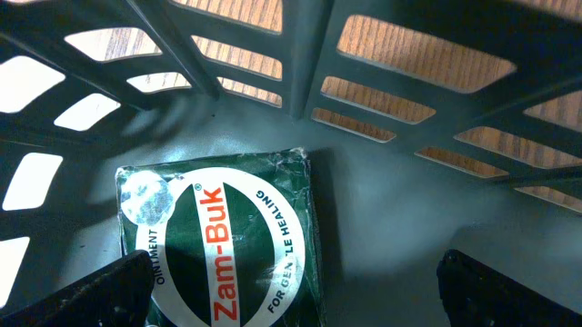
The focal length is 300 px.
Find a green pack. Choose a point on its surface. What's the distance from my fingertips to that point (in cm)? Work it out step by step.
Where the fingertips would meet: at (290, 268), depth ≈ 9.5 cm
Green pack: at (219, 209), depth ≈ 9.6 cm
Ahead = object depth − fingertip depth = 9.6 − 9.5 = 0.1 cm
Right of the fingertips ≈ -2.3 cm
Down from the fingertips ≈ -1.9 cm
Straight-line distance = √(ahead² + right² + down²) = √(0.1² + (-2.3)² + (-1.9)²) = 3.0 cm
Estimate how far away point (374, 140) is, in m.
0.109
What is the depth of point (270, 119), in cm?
11.5
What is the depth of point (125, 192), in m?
0.096
